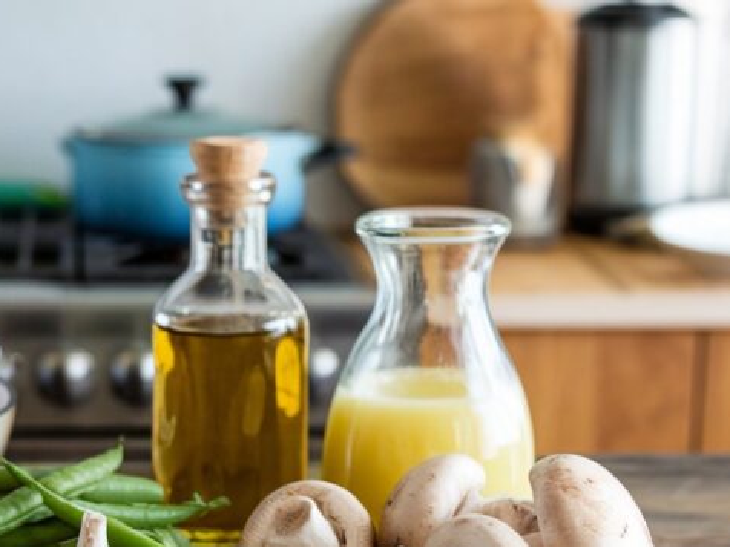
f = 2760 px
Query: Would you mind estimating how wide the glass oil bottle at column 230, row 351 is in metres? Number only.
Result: 0.07
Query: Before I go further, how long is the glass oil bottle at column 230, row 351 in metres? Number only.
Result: 0.18
